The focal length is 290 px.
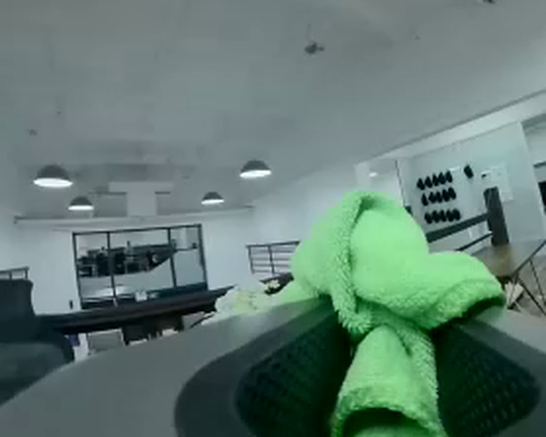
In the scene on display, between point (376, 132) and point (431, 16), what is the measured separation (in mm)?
1904

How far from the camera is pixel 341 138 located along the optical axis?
4826 millimetres

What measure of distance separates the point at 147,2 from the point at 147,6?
58 millimetres

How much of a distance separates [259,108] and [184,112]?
4.468 ft

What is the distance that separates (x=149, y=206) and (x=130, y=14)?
497.2 centimetres

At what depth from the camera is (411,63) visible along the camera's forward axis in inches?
132.30

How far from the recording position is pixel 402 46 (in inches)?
135.19

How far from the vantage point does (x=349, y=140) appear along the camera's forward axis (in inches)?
184.17

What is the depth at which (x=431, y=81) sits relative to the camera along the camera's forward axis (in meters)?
3.174

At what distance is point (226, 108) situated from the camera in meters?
5.324

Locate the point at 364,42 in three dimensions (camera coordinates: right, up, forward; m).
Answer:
(1.182, 2.477, 3.530)

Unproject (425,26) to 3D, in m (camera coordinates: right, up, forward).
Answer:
(1.945, 2.589, 3.048)

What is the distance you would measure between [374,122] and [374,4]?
179.8 centimetres

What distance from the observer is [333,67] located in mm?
4211

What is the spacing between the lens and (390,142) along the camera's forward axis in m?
3.926

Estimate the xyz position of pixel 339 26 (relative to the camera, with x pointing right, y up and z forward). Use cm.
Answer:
(72.8, 245.1, 322.0)

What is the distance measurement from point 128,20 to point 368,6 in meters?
2.886

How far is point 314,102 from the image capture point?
5.334 m
